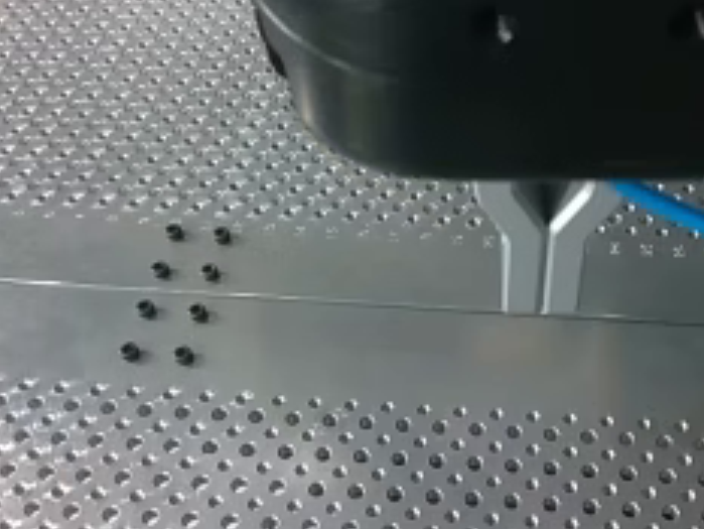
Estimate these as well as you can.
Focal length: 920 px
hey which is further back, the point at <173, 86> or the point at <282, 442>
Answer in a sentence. The point at <173, 86> is further away.
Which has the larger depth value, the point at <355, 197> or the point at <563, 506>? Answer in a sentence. The point at <355, 197> is more distant.
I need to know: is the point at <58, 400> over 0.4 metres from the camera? yes
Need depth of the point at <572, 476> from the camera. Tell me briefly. Around 0.467 metres.
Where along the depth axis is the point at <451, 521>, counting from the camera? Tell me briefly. Roughly 0.458 metres from the viewpoint.
